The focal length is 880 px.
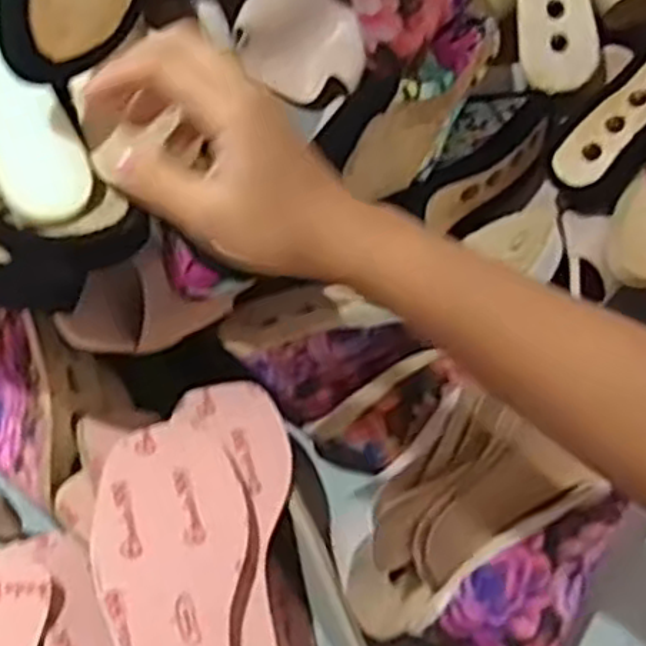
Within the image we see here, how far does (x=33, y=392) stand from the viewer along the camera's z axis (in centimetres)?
55.8

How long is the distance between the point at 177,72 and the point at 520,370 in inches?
7.19

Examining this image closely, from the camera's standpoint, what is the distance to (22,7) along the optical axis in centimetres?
45.0

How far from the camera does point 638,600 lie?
66.0 centimetres

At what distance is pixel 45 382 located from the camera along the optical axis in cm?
55.4

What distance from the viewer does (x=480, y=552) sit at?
56.6 cm

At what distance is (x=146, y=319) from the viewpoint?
571 millimetres

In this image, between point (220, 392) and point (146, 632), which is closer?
point (146, 632)

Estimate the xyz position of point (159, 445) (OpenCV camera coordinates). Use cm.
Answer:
(-10.2, 7.4, 54.9)

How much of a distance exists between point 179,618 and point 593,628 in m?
0.291

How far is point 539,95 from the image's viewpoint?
2.332ft

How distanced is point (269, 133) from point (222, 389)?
11.10 inches

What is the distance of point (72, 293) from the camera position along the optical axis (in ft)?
1.619

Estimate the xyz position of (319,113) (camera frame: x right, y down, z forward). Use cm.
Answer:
(-0.3, -14.6, 60.3)

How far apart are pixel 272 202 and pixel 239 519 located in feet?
0.804

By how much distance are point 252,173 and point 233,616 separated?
0.270 meters

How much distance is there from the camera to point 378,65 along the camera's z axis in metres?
0.567

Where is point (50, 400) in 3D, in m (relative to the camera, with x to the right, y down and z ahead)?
(-0.171, 0.048, 0.553)
